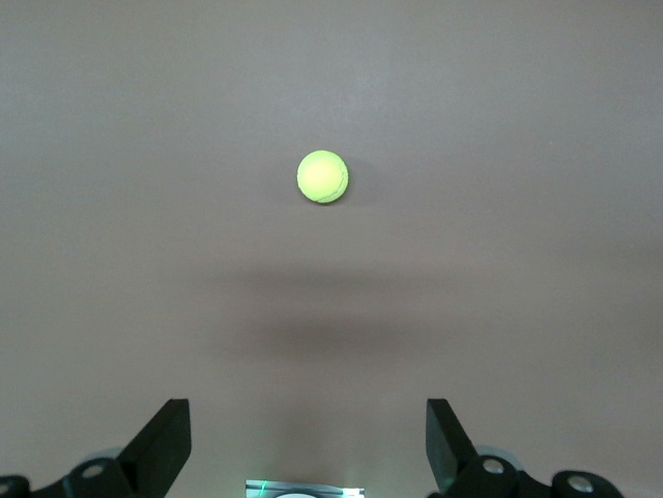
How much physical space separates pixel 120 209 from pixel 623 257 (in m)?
0.716

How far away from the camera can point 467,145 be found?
0.539 m

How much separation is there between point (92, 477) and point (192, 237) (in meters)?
0.504

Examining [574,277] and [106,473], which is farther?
[574,277]

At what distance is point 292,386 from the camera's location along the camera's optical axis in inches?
24.24

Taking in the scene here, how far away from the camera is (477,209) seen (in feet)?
1.821

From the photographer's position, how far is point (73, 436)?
64.7cm

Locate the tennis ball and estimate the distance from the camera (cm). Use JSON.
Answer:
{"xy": [322, 176], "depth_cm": 50.2}

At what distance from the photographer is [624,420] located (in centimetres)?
60.7

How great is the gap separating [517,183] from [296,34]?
0.354m

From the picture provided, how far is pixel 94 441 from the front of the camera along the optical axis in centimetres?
64.7

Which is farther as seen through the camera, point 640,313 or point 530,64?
point 640,313

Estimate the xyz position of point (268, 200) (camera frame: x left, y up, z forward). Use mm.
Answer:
(92, 74, 563)

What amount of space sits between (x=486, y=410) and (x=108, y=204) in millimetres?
639

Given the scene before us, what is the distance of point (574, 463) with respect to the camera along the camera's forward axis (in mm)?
624

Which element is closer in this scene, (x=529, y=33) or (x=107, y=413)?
(x=529, y=33)

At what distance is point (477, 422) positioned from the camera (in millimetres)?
617

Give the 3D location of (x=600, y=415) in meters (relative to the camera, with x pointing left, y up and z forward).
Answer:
(-0.405, -0.247, 0.607)
